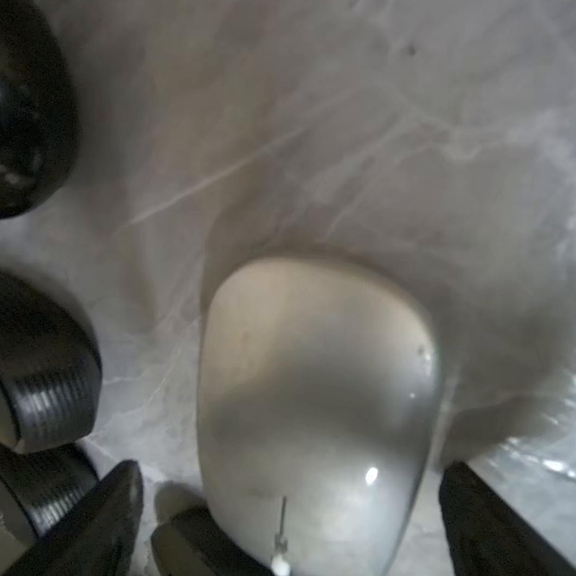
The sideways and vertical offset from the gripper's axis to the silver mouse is 0.5 centimeters right and 2.6 centimeters up.
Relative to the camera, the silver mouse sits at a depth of 8.4 centimeters.
